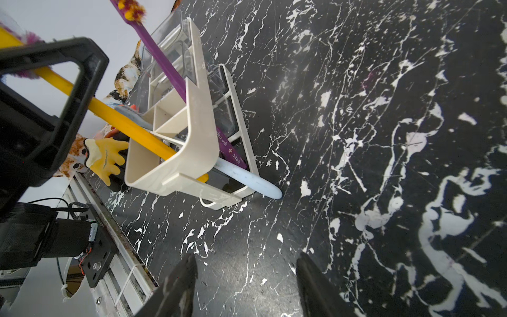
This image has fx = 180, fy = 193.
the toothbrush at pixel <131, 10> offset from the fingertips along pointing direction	8 centimeters.
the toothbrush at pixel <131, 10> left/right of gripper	Left.
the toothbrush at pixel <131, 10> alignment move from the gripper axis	Left: 7 centimeters, then up: 12 centimeters.
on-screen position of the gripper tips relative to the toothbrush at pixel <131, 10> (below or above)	Below.
